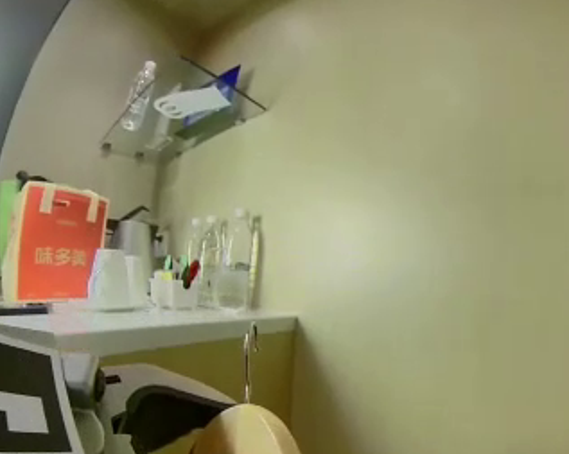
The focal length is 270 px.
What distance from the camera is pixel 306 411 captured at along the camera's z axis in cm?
46.8

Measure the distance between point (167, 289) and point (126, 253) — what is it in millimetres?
340

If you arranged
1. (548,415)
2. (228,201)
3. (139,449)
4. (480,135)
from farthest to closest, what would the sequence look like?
(228,201)
(480,135)
(548,415)
(139,449)

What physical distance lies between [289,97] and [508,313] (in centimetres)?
67.2

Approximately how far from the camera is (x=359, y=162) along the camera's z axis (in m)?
0.522

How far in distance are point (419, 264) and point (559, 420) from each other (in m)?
0.328

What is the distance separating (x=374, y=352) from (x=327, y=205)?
0.967ft

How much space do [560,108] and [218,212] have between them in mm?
782

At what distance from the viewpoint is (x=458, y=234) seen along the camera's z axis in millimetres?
366

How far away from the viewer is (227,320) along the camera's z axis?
1.400 feet

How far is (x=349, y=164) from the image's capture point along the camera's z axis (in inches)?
21.16

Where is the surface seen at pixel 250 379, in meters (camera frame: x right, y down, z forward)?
(-0.072, 0.257, 0.434)

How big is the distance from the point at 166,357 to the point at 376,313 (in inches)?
12.95

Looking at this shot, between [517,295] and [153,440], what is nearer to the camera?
[153,440]

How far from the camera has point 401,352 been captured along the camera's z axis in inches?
14.75

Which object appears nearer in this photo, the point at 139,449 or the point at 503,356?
the point at 139,449

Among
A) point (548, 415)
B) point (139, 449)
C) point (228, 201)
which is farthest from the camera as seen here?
point (228, 201)

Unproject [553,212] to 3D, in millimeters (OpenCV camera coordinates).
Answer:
(366, -54, 280)

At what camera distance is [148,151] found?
104.4 cm

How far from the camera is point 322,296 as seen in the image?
0.505 m

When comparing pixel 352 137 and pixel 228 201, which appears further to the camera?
pixel 228 201

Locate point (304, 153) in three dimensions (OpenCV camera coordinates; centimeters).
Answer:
(3.9, -16.0, 62.4)

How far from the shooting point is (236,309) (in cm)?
57.2
